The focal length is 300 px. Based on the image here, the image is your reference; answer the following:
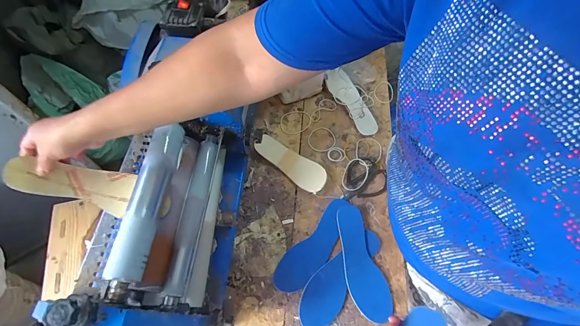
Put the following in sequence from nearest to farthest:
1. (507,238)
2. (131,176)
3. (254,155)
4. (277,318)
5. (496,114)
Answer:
(496,114)
(507,238)
(131,176)
(277,318)
(254,155)

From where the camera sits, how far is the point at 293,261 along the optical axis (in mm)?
596

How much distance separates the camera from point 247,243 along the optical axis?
2.020ft

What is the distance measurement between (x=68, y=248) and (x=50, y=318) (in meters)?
0.673

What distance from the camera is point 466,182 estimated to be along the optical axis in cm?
22.8

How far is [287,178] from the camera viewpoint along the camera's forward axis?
691 mm

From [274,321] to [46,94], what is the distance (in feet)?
4.811

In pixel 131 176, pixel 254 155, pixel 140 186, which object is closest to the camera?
pixel 140 186

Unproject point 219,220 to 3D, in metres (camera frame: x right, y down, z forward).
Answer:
(-0.134, 0.109, 0.560)

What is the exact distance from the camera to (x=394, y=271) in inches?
23.51

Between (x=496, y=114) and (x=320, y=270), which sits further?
(x=320, y=270)

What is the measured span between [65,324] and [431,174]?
38.5cm

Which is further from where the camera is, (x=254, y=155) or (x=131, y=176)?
(x=254, y=155)

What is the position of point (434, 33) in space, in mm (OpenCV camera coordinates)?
(107, -96, 220)

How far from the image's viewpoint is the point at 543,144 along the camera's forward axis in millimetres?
180

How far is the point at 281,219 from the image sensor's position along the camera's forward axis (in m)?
0.644

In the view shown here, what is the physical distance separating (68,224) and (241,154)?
0.613 m

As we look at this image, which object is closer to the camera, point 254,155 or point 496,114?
point 496,114

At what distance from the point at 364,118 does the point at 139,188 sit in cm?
54.5

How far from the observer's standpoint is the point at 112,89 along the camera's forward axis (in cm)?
127.8

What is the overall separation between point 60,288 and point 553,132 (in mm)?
1050

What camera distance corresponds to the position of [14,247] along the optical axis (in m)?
1.158

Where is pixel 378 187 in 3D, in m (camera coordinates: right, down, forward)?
(0.204, 0.056, 0.682)
